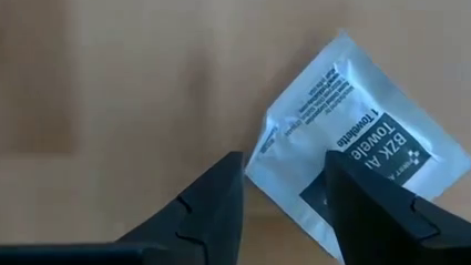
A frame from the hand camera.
In 3D, how far are the fingertips from the packet at pixel 342,110?
0.025 m
